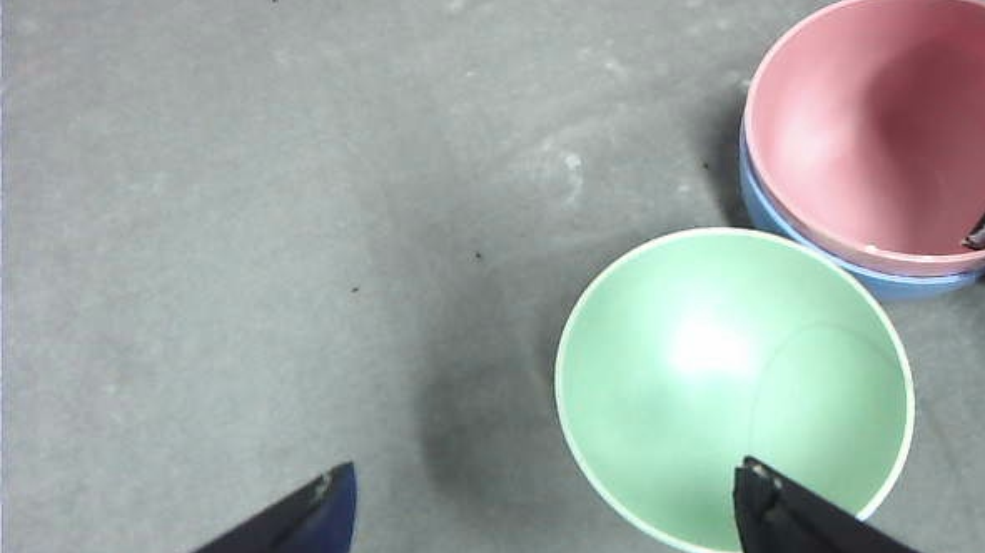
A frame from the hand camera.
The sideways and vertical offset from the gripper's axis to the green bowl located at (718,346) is 8.8 centimetres right and 7.0 centimetres down.
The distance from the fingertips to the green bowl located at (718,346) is 26.9 centimetres.
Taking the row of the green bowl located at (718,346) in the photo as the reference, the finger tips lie below it.
